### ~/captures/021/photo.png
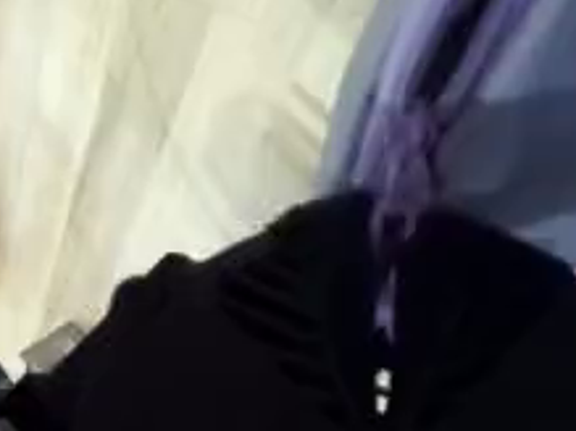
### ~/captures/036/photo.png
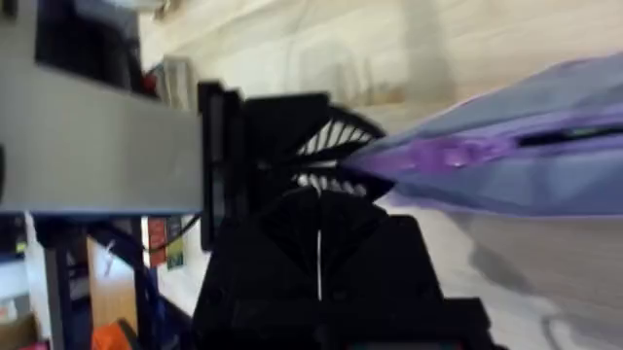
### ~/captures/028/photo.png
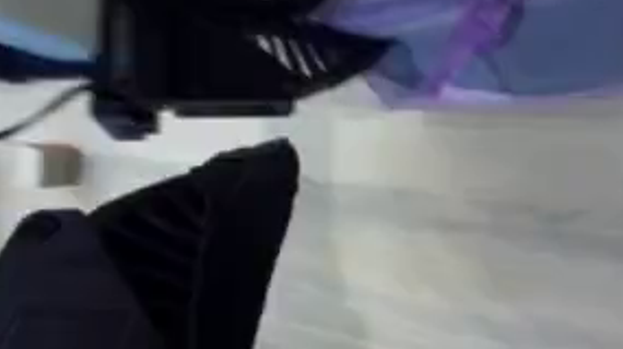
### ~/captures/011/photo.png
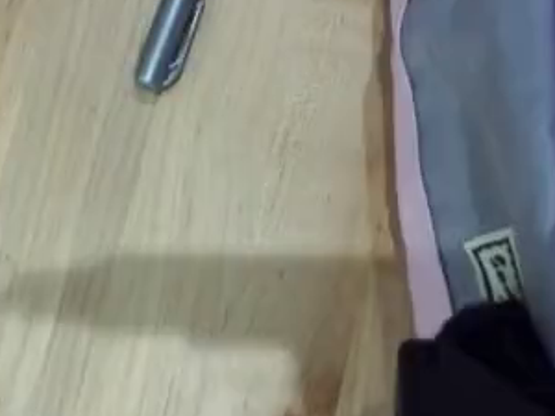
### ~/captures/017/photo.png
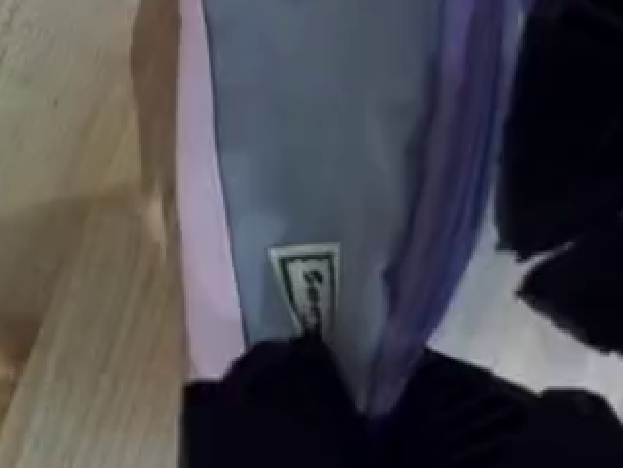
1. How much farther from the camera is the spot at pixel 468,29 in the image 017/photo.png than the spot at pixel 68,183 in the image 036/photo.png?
1.8 inches
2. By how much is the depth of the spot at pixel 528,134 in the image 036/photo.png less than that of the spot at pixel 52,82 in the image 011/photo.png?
4.8 inches
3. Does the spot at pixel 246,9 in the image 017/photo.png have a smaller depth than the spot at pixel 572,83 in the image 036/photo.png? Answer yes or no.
no
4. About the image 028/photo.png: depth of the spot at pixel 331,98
about 19.4 inches
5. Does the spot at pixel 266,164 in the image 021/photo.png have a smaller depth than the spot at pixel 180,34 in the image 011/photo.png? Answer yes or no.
no
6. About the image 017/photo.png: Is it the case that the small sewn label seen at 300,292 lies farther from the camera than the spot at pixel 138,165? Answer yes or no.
no
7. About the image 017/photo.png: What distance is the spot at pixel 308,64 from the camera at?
about 7.5 inches
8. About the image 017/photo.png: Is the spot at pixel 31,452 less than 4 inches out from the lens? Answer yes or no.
no
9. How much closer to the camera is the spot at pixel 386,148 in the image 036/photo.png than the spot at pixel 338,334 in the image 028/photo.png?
11.4 inches
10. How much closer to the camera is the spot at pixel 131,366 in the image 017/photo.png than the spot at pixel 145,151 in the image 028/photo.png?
15.3 inches
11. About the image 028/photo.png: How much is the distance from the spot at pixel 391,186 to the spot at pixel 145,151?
about 9.1 inches
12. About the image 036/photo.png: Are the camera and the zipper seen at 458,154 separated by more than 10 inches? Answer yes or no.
no
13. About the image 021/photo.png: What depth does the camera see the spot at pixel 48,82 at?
about 21.0 inches
